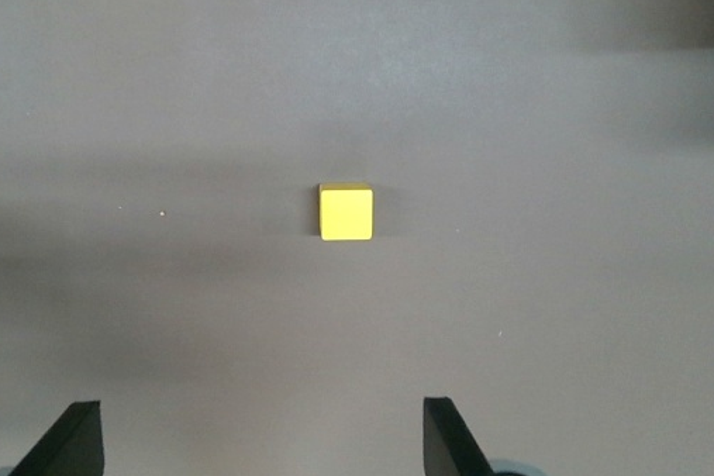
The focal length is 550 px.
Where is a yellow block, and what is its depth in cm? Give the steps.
Pixel: (347, 202)
Edge pixels: (346, 183), (346, 240)
Size in pixels = 240 - 183 = 57 px
True size ≈ 5.5 cm
Distance = focal length · true size / size in pixels = 550 · 5.5 / 57 = 53.1 cm
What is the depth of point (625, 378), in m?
0.612
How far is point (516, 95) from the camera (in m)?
0.550
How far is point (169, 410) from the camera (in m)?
0.624
